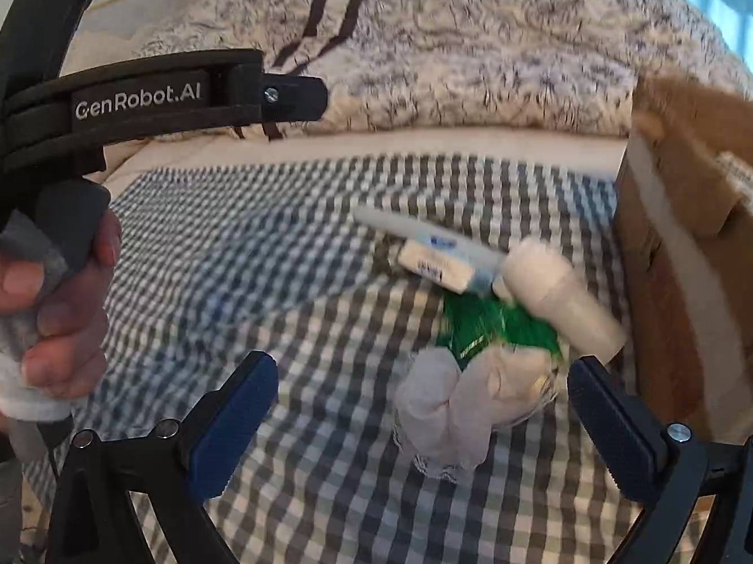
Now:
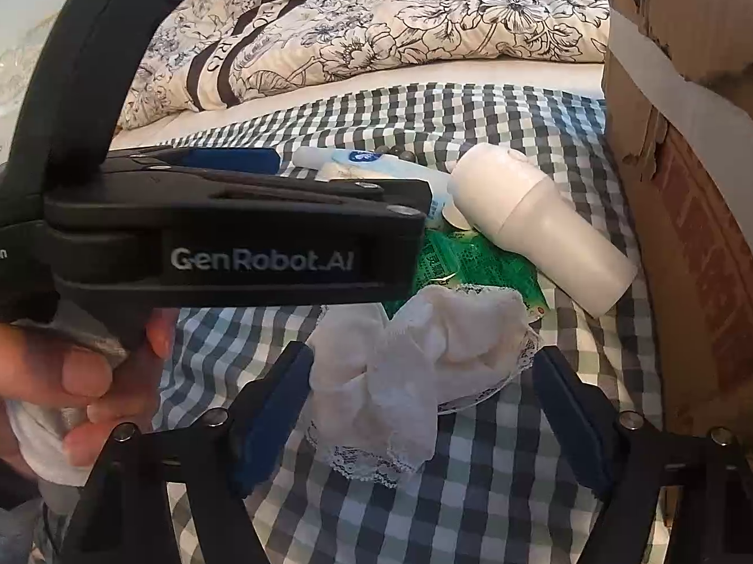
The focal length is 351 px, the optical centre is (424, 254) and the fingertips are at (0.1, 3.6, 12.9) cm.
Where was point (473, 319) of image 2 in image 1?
[517, 369]
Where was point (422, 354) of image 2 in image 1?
[486, 393]
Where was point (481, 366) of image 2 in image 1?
[519, 401]
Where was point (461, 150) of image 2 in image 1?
[501, 229]
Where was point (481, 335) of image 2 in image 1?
[522, 380]
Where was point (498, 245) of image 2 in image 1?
[532, 313]
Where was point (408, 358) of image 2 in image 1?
[477, 395]
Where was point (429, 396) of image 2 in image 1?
[487, 420]
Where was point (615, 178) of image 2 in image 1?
[619, 257]
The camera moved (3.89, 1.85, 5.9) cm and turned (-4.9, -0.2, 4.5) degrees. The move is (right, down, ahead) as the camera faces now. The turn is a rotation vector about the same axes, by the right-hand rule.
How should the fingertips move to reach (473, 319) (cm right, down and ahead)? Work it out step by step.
Same point in image 1: (517, 369)
Lens distortion: too large to triangulate
Depth by eye ≈ 12.0 cm
Right of the camera = (x - centre x) × depth / focal length = (473 - 424) × 12.0 / 351 = 1.7 cm
Down from the camera = (y - centre y) × depth / focal length = (319 - 254) × 12.0 / 351 = 2.2 cm
Offset = (right, down, depth) - fingertips = (1.7, 2.2, 12.0) - (0.1, 3.6, 12.9) = (1.6, -1.4, -0.9) cm
Between the fingers? maybe
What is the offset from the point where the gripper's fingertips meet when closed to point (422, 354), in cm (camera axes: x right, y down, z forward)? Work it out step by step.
Same point in image 1: (486, 393)
Lens distortion: too large to triangulate
Depth by eye ≈ 11.4 cm
Right of the camera = (x - centre x) × depth / focal length = (422 - 424) × 11.4 / 351 = -0.1 cm
Down from the camera = (y - centre y) × depth / focal length = (354 - 254) × 11.4 / 351 = 3.2 cm
Offset = (right, down, depth) - fingertips = (-0.1, 3.2, 11.4) - (0.1, 3.6, 12.9) = (-0.2, -0.4, -1.5) cm
Between the fingers? yes
